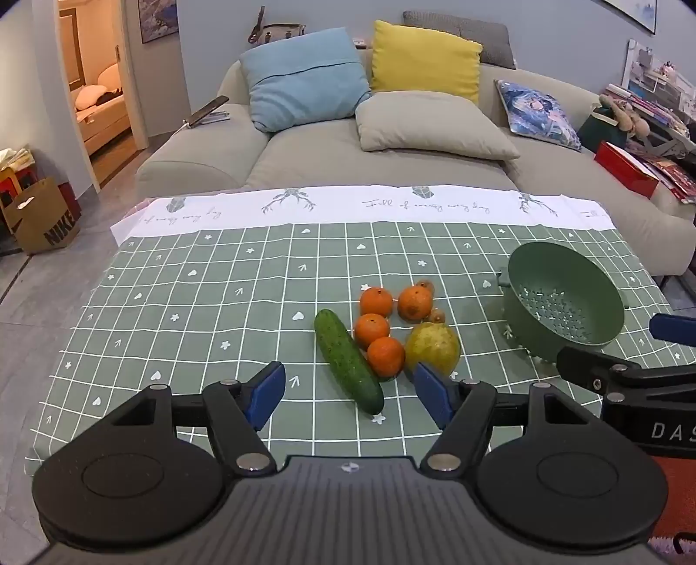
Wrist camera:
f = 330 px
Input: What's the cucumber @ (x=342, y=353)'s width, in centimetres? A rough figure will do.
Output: Around 4 centimetres
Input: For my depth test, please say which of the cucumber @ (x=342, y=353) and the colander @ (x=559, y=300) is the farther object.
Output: The colander
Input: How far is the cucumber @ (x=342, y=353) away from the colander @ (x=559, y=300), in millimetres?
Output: Around 370 millimetres
